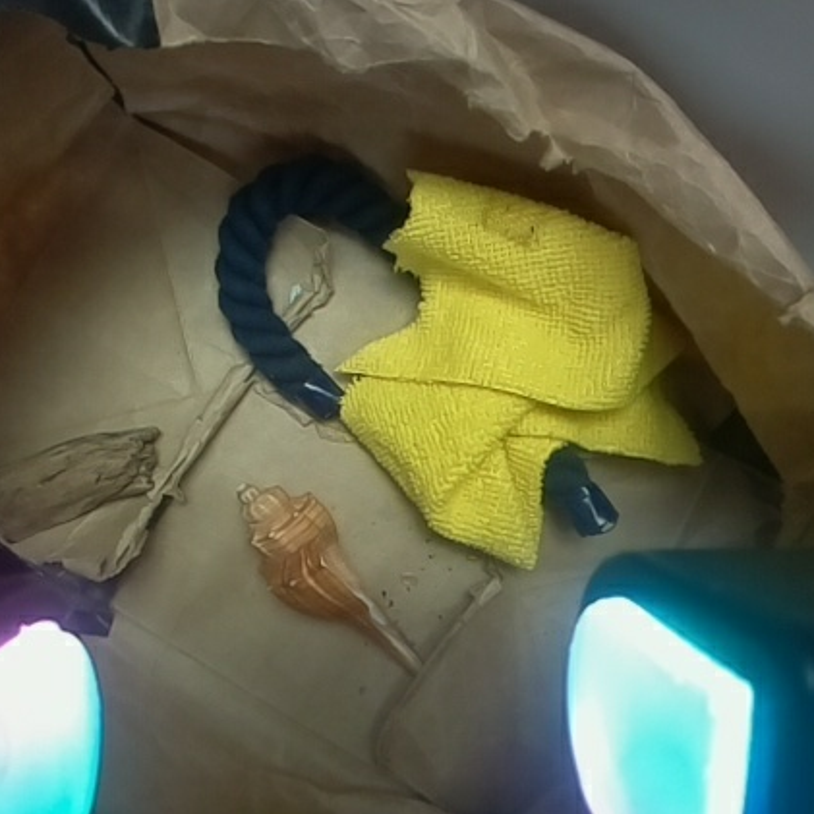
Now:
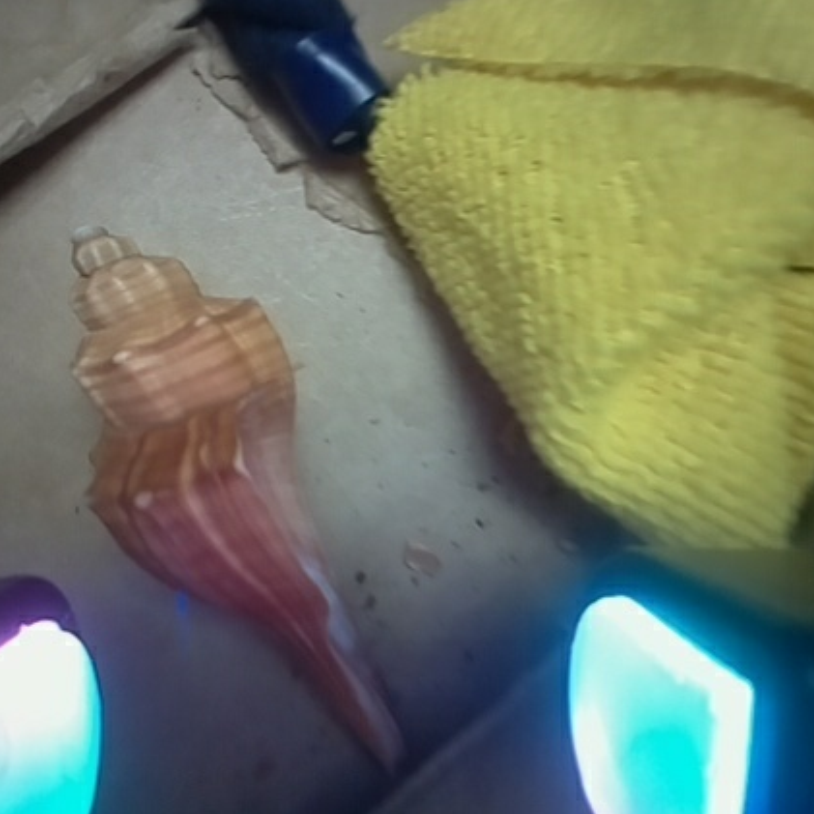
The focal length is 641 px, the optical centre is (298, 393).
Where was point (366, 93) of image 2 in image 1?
[334, 397]
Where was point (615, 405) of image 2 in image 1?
[455, 505]
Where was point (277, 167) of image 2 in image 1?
[303, 425]
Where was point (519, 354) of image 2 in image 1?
[415, 494]
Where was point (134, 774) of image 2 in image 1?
[307, 704]
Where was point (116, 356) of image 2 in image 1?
[270, 535]
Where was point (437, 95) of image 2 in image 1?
[362, 393]
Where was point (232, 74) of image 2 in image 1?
[274, 390]
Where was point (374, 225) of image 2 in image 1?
[350, 438]
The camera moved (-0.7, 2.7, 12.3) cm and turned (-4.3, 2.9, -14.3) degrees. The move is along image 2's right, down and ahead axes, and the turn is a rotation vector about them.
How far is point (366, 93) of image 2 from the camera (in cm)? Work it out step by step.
In image 1: (334, 397)
Lens distortion: small
With the camera's turn undone = (334, 397) rotated by (4.3, -2.9, 14.3) degrees = (306, 354)
Parallax in y = 354 − 93 = 261 px
Pixels from centre = 354 − 393 = -39 px
Depth = (focal length × move down − pixels from centre × move ahead) / parallax = (641 × 2.7 − (-39) × 12.3) / 261 = (1730.7 − (-479.7)) / 261 = 2210.4 / 261 = 8.5 cm
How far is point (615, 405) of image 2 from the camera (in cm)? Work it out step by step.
In image 1: (455, 505)
Lens distortion: small
With the camera's turn undone = (455, 505) rotated by (4.3, -2.9, 14.3) degrees = (394, 486)
Parallax in x = 394 − 615 = -221 px
Pixels from centre = 394 − 298 = 96 px
Depth = (focal length × move right − pixels from centre × move ahead) / parallax = (641 × (-0.7) − 96 × 12.3) / (-221) = (-448.7 − 1180.8) / (-221) = -1629.5 / (-221) = 7.4 cm
